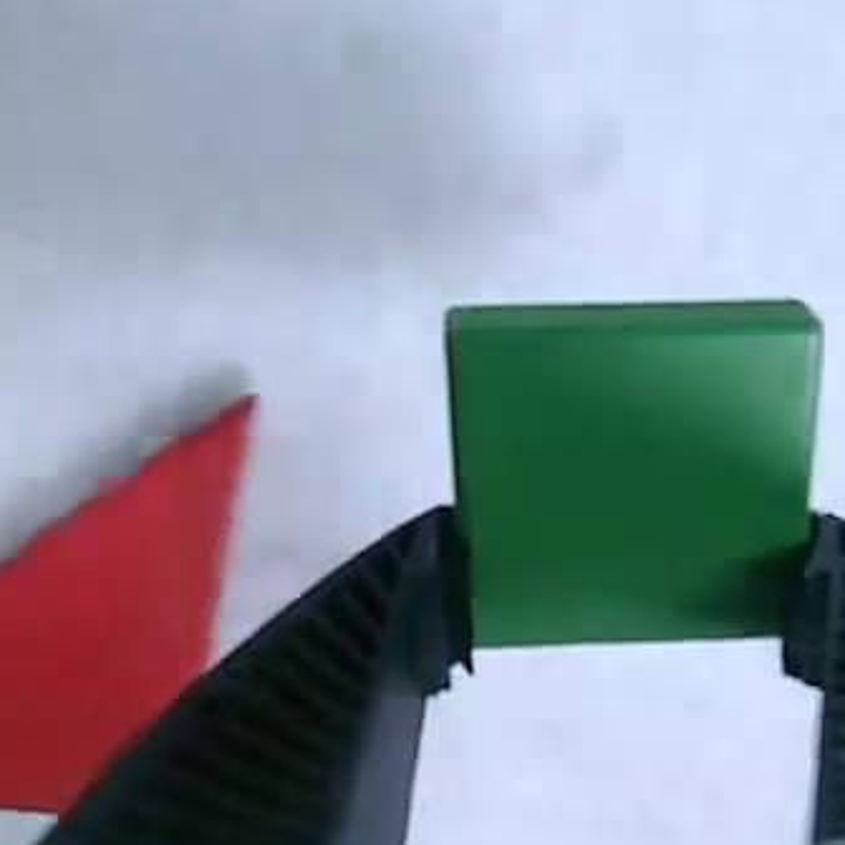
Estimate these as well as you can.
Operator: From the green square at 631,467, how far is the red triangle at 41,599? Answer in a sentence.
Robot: A string stretched from the green square at 631,467 to the red triangle at 41,599 would measure 4 inches.
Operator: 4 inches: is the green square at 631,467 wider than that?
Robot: No
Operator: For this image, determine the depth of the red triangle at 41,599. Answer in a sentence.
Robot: The red triangle at 41,599 lies at roughly 6 inches from the camera.
